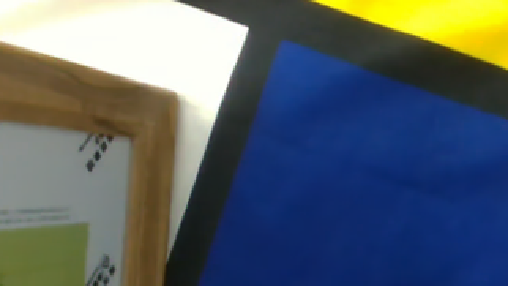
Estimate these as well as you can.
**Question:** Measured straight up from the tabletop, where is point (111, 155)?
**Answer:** 46 millimeters

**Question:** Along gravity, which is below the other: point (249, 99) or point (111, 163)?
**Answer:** point (249, 99)

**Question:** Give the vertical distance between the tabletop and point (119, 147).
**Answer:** 40 millimeters

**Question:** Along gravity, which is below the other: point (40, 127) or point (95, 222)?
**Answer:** point (95, 222)

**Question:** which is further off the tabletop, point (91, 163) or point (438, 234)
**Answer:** point (91, 163)

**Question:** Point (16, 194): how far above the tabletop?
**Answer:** 112 millimeters

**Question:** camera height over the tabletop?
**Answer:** 413 millimeters

